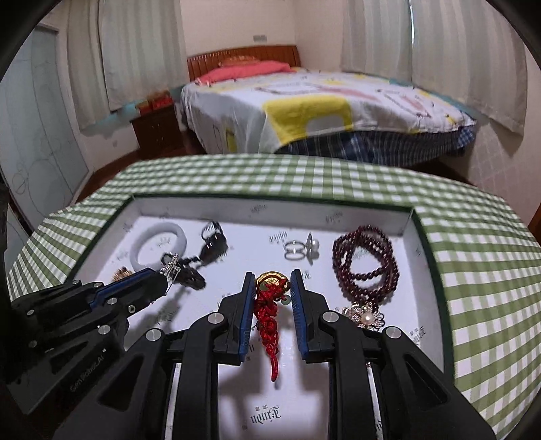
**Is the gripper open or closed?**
The gripper is nearly closed, with only a narrow gap between its fingers.

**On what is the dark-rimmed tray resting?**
On the green checked tablecloth.

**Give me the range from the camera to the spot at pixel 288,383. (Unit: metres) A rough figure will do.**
Looking through the camera, the spot at pixel 288,383 is about 0.10 metres away.

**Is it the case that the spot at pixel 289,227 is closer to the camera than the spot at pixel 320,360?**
nope

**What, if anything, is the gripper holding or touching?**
The gripper appears to be holding a red tasselled item with a gold-coloured and red top between its fingertips.

